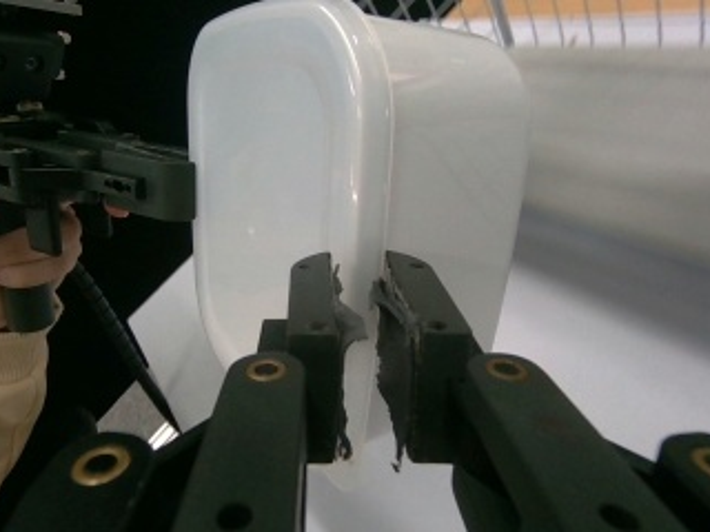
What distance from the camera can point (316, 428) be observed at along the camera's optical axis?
0.077 m

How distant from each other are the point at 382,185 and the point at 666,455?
0.071 meters

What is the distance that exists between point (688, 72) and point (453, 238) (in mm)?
274

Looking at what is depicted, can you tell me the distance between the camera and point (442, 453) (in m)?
0.080

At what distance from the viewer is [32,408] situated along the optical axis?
284 millimetres

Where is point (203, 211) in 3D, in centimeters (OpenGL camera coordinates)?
(-6.6, 2.4, -20.6)

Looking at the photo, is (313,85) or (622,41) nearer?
(313,85)

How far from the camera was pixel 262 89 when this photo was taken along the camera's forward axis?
0.161 m

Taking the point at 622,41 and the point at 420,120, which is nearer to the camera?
the point at 420,120

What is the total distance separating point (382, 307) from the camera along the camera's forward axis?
0.100 meters

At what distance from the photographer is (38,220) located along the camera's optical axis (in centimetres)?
18.5

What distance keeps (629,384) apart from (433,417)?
213 mm

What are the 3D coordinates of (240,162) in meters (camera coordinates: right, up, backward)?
(-0.044, 0.039, -0.180)

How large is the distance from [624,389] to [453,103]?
18.9cm

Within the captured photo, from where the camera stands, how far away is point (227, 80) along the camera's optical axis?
0.574ft

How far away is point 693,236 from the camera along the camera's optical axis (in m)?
0.262

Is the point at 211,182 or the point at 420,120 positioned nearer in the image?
the point at 420,120

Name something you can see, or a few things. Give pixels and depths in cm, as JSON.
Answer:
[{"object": "container", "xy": [347, 156], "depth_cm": 10.8}]
